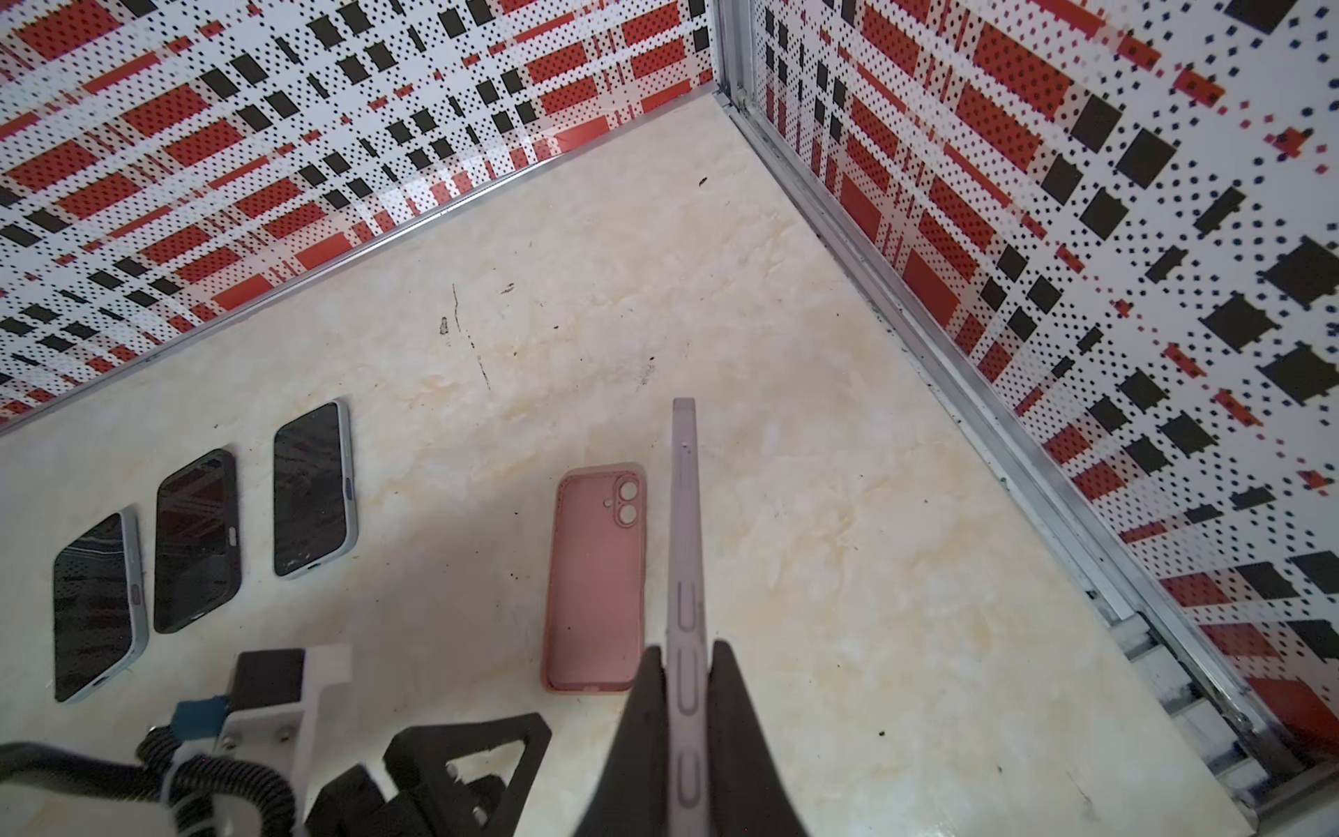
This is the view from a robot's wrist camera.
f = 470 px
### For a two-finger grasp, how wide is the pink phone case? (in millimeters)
75 mm.

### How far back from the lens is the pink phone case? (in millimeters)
360 mm.

